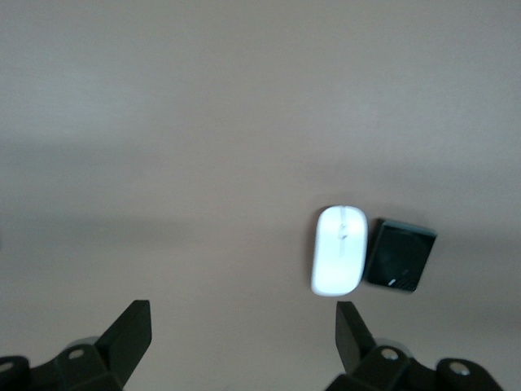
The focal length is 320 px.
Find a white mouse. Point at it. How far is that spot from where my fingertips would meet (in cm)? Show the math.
Where the fingertips would meet: at (243, 318), depth ≈ 16.4 cm
White mouse: at (340, 242), depth ≈ 36.0 cm
Forward = object depth - fingertip depth = 36.0 - 16.4 = 19.6 cm
Right of the fingertips ≈ 9.9 cm
Down from the fingertips ≈ -1.3 cm
Distance = √(forward² + right² + down²) = √(19.6² + 9.9² + (-1.3)²) = 22.0 cm
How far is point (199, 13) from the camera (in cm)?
32.4
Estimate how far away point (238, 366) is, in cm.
40.9
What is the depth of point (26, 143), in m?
0.336
